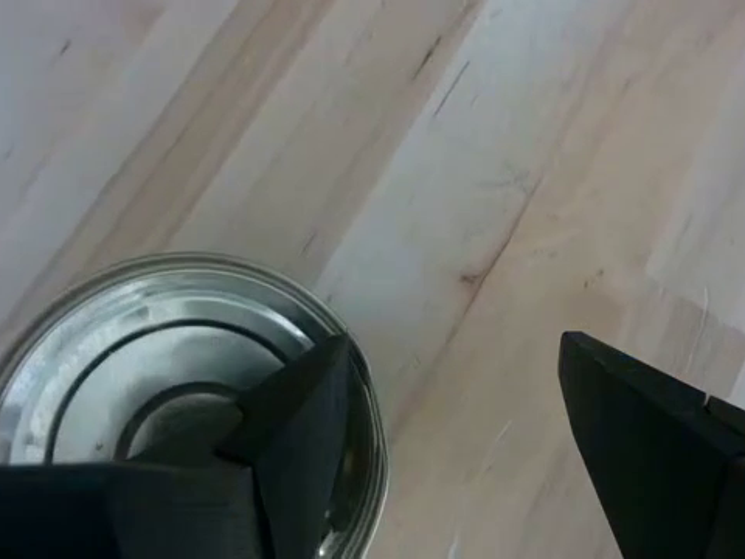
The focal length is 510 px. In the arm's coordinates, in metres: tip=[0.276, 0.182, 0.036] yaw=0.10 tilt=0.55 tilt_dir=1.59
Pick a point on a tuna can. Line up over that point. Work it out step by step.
Tuna can: pixel (180, 325)
Where the gripper would land: (445, 365)
Offset right in the picture ~ -0.062 m
Offset up in the picture ~ 0.008 m
Picture right, in the arm's axes = (cos(yaw), sin(yaw)) = (cos(0.10), sin(0.10)) = (0.995, 0.100)
Picture up, in the arm's axes = (-sin(yaw), cos(yaw)) = (-0.100, 0.995)
Move = offset right * picture right + offset up * picture up = -0.062 * (0.995, 0.100) + 0.008 * (-0.100, 0.995) = (-0.062, 0.002) m
Target = tip + move = (0.276, 0.182) + (-0.062, 0.002) = (0.214, 0.184) m
Length of the move = sqrt((-0.062)**2 + 0.002**2) = 0.062 m
Already lined up (within 0.02 m)? 0.062 >= 0.02, so no
